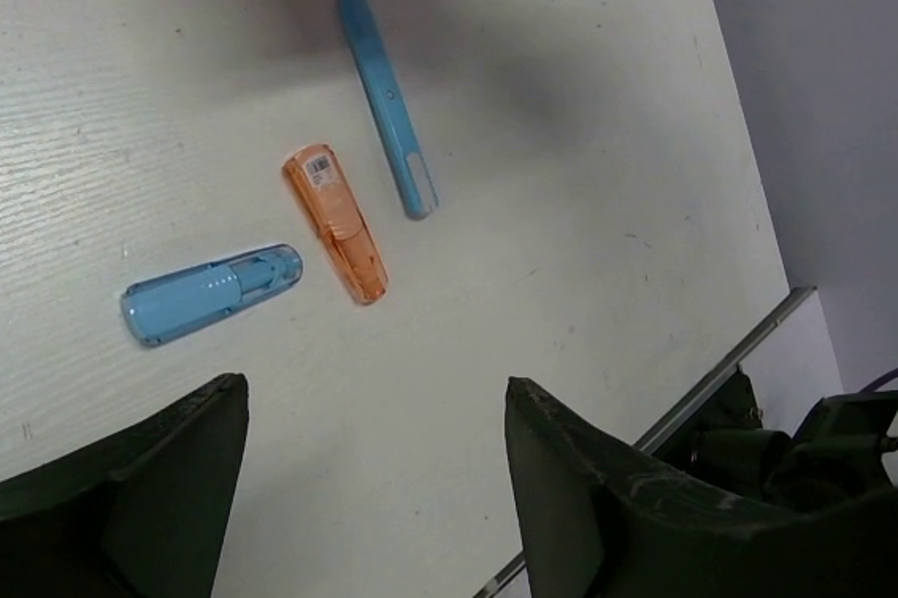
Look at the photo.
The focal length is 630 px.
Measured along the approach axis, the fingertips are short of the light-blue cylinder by 10.2 centimetres.
